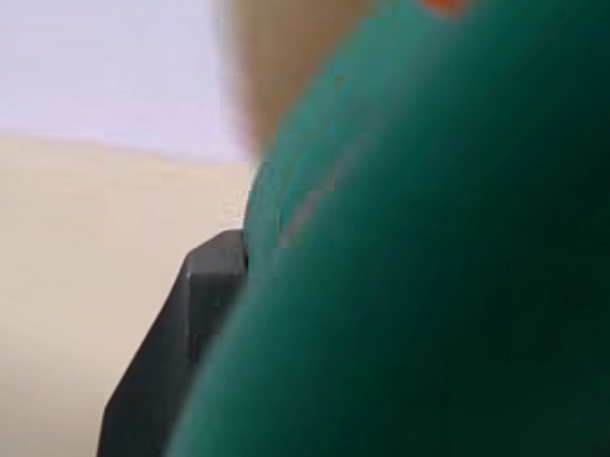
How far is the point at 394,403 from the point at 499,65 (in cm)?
2.6

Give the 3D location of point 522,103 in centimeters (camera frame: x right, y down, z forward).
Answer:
(1.5, -0.9, 5.3)

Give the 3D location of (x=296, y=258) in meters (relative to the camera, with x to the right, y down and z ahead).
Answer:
(-0.001, 0.002, 0.060)

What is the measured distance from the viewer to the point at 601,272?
0.167ft

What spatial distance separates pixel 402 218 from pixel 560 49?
0.016 meters

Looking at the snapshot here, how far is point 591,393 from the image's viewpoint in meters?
0.053

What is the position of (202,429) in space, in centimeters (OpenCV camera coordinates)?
(-0.9, 1.8, 6.3)

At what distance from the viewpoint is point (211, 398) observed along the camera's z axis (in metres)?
0.064

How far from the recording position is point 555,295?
5.1cm

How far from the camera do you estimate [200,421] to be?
0.064 meters

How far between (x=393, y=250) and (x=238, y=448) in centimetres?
2.1

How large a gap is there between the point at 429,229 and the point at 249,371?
0.019m

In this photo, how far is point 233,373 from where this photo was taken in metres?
0.062

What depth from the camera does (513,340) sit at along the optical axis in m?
0.051

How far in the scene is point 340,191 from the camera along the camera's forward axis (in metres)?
0.059

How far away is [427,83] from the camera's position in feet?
0.193
